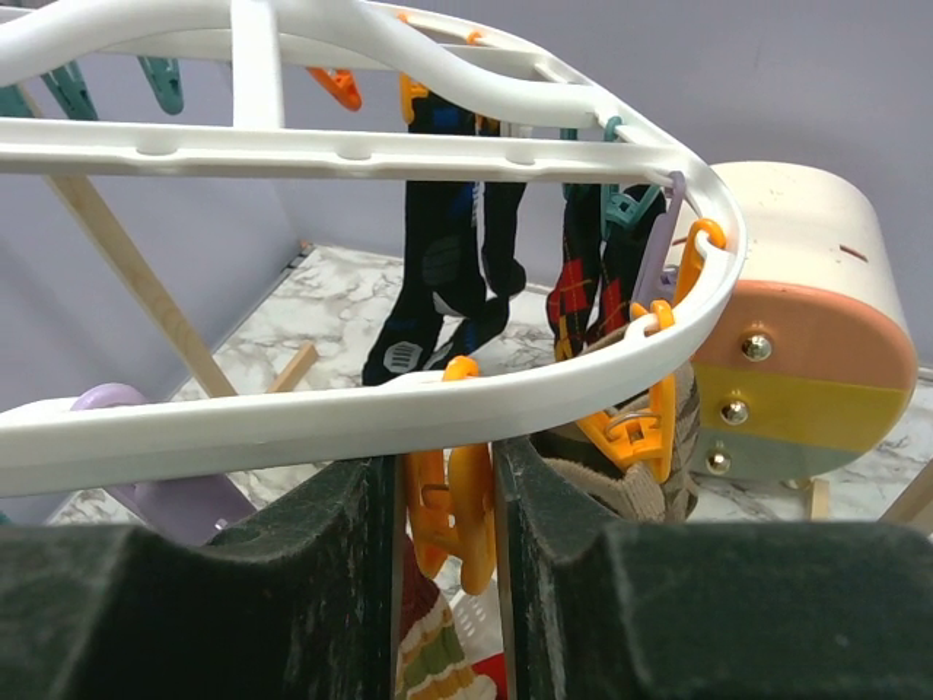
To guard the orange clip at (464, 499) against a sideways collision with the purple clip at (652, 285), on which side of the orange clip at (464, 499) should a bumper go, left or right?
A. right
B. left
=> A. right
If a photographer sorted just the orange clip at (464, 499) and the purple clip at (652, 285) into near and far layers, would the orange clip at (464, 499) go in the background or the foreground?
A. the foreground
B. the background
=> A. the foreground
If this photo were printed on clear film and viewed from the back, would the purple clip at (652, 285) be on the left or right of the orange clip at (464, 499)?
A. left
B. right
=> A. left
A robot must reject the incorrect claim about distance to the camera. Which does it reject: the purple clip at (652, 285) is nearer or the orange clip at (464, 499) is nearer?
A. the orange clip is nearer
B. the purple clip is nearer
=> B. the purple clip is nearer
